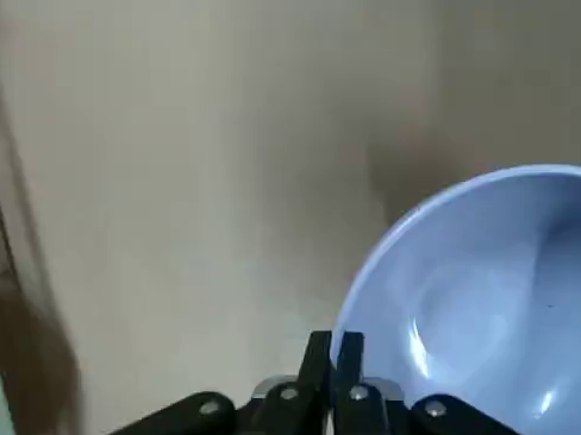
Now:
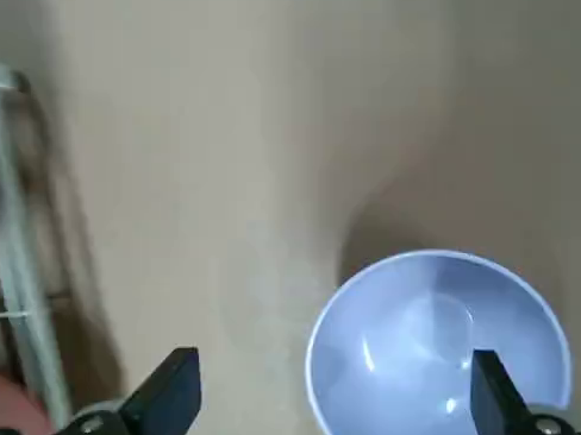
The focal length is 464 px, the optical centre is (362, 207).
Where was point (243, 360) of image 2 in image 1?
[226, 354]
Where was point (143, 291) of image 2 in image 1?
[102, 269]
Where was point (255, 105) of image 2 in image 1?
[239, 30]
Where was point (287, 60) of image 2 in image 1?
out of view
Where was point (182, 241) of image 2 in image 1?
[149, 207]
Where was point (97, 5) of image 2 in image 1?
out of view
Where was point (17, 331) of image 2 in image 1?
out of view
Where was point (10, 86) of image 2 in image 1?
out of view
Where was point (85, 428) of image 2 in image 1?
on the gripper
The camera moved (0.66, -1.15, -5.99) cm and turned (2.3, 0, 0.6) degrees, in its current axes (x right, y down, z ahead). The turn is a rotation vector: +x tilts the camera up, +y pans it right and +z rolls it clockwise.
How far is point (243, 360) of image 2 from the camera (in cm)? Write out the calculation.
In image 1: (226, 354)
Lens distortion: small
With the camera's turn undone = (226, 354) rotated by (-2.3, 0, -0.6) degrees = (226, 376)
Parallax in x = 226 - 243 = -17 px
Pixels from centre = 226 - 362 = -136 px
Depth = (focal length * move right - pixels from centre * move ahead) / parallax = (464 * 0.66 - (-136) * (-5.99)) / (-17) = (306.24 - 814.64) / (-17) = -508.4 / (-17) = 29.9 cm
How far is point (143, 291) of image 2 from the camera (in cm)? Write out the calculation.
In image 1: (102, 269)
Lens distortion: small
With the camera's turn undone = (102, 269) rotated by (-2.3, 0, -0.6) degrees = (101, 291)
Parallax in x = 101 - 143 = -42 px
Pixels from centre = 101 - 362 = -261 px
Depth = (focal length * move right - pixels from centre * move ahead) / parallax = (464 * 0.66 - (-261) * (-5.99)) / (-42) = (306.24 - 1563.39) / (-42) = -1257.15 / (-42) = 29.9 cm
